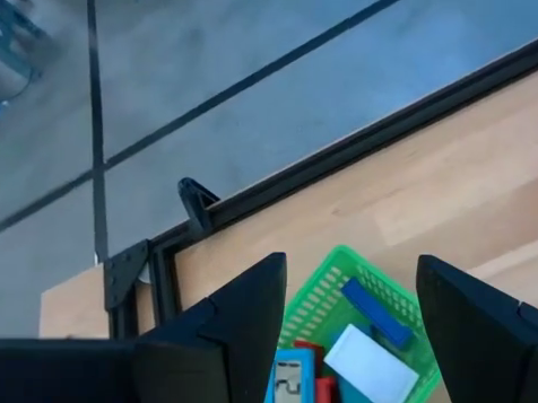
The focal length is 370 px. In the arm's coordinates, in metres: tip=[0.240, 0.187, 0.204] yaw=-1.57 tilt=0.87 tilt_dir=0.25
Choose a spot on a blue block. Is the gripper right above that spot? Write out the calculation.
Blue block: pixel (399, 335)
Where the gripper would land: (404, 344)
Gap right in the image ≈ -0.003 m
Gap up in the image ≈ 0.006 m
Image right, in the arm's axes = (cos(yaw), sin(yaw)) = (cos(-1.57), sin(-1.57)) = (0.001, -1.000)
Image up, in the arm's axes = (-sin(yaw), cos(yaw)) = (1.000, 0.001)
Move = gap right × image right + gap up × image up = -0.003 × (0.001, -1.000) + 0.006 × (1.000, 0.001) = (0.006, 0.003) m
New position = tip + move = (0.240, 0.187) + (0.006, 0.003) = (0.246, 0.190) m
Distance to move = √(0.006² + 0.003²) = 0.007 m
Lined up (within 0.02 m)? 0.007 < 0.02, so yes
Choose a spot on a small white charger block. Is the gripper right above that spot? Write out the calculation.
Small white charger block: pixel (376, 373)
Where the gripper would land: (404, 344)
Gap right in the image ≈ -0.022 m
Gap up in the image ≈ -0.018 m
Image right, in the arm's axes = (cos(yaw), sin(yaw)) = (cos(-1.57), sin(-1.57)) = (0.001, -1.000)
Image up, in the arm's axes = (-sin(yaw), cos(yaw)) = (1.000, 0.001)
Move = gap right × image right + gap up × image up = -0.022 × (0.001, -1.000) + (-0.018) × (1.000, 0.001) = (-0.018, 0.022) m
New position = tip + move = (0.240, 0.187) + (-0.018, 0.022) = (0.222, 0.209) m
Distance to move = √((-0.018)² + 0.022²) = 0.028 m
Lined up (within 0.02 m)? 0.028 ≥ 0.02, so no
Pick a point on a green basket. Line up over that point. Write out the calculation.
Green basket: pixel (319, 310)
Where the gripper would land: (404, 344)
Gap right in the image ≈ -0.068 m
Gap up in the image ≈ 0.031 m
Image right, in the arm's axes = (cos(yaw), sin(yaw)) = (cos(-1.57), sin(-1.57)) = (0.001, -1.000)
Image up, in the arm's axes = (-sin(yaw), cos(yaw)) = (1.000, 0.001)
Move = gap right × image right + gap up × image up = -0.068 × (0.001, -1.000) + 0.031 × (1.000, 0.001) = (0.031, 0.068) m
New position = tip + move = (0.240, 0.187) + (0.031, 0.068) = (0.271, 0.255) m
Distance to move = √(0.031² + 0.068²) = 0.075 m
Lined up before moving (within 0.02 m)? 0.075 ≥ 0.02, so no
